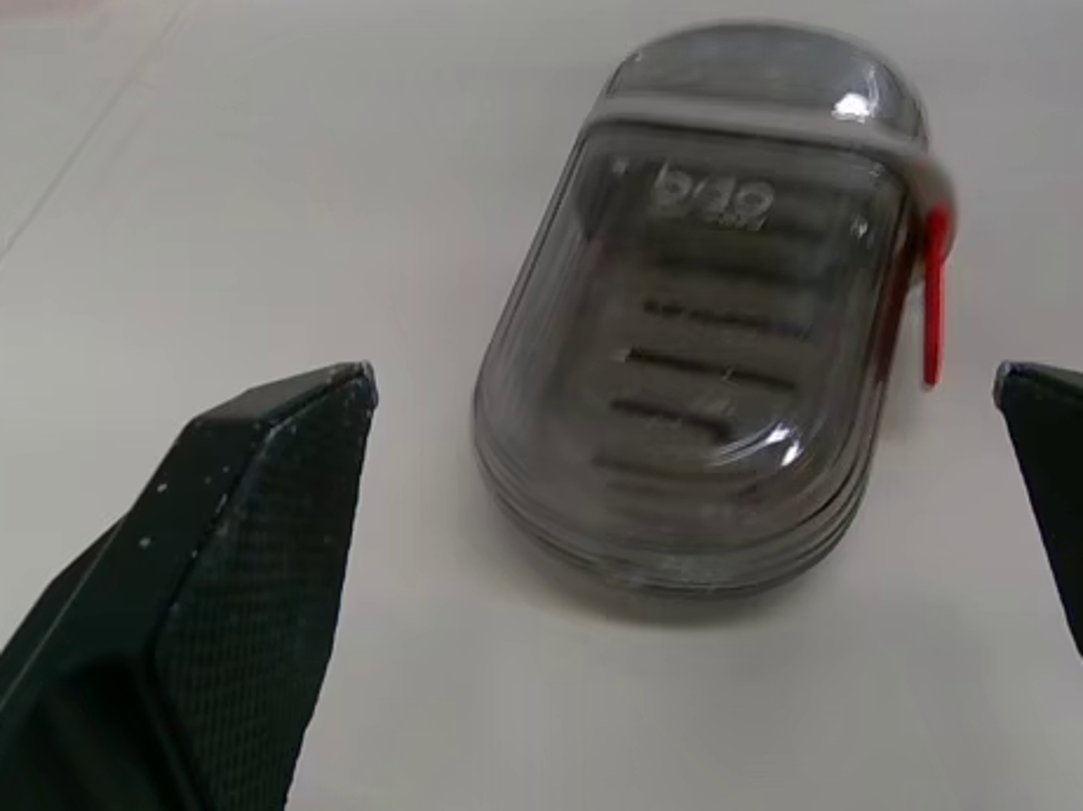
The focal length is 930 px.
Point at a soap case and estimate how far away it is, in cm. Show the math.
Position in the image: (712, 309)
Edges: (538, 228), (890, 380)
Span in the image = √((890 − 538)² + (380 − 228)²) = 383 px
Real span ≈ 7.0 cm
Depth = focal length × real span ÷ span in the image = 930 × 7.0 ÷ 383 = 17.0 cm
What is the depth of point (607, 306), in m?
0.158
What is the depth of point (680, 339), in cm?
15.4
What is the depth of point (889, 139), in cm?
16.3
